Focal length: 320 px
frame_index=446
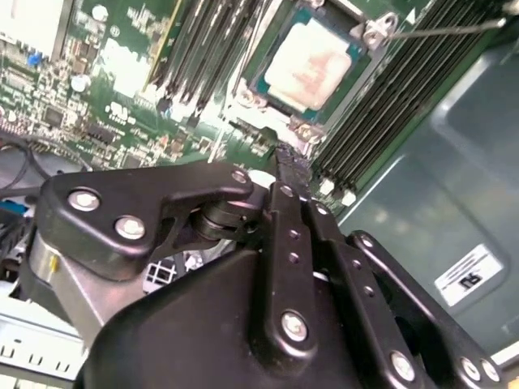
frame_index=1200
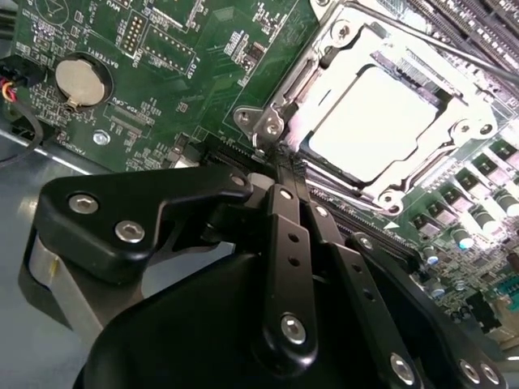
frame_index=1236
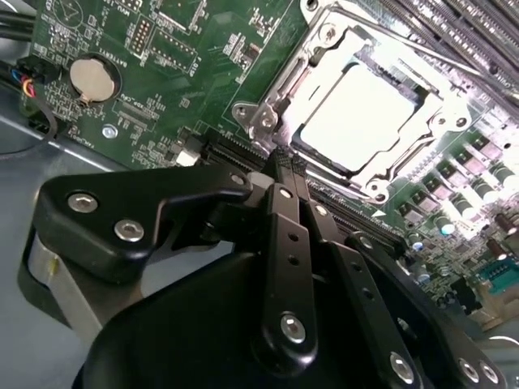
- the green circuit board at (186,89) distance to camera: 0.154 metres
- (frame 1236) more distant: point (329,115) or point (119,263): Point (329,115)
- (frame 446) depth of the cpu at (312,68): 0.196 metres
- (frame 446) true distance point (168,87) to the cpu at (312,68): 0.090 metres
